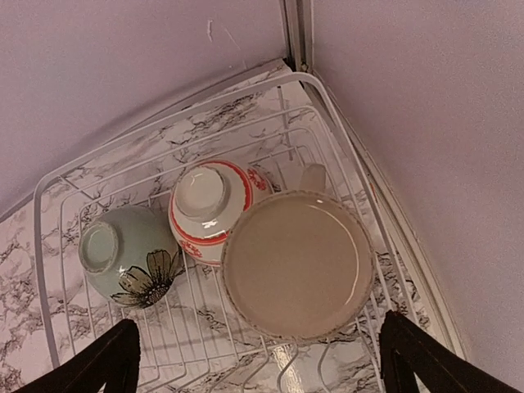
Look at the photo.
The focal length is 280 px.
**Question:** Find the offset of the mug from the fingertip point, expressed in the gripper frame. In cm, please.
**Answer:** Right: 1.8 centimeters / up: 0.4 centimeters / forward: 3.8 centimeters.

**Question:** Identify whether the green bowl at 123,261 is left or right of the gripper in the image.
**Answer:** Left.

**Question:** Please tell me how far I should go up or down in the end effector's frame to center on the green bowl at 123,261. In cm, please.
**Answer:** Down: 7.2 centimeters.

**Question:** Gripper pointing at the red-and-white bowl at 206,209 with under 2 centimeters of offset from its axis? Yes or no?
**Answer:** No.

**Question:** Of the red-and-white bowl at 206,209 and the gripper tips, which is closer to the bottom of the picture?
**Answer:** The gripper tips.

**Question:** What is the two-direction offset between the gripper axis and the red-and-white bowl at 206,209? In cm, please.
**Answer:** Left: 4.0 centimeters / down: 2.5 centimeters.

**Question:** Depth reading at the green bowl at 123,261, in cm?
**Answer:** Approx. 23.7 centimeters.

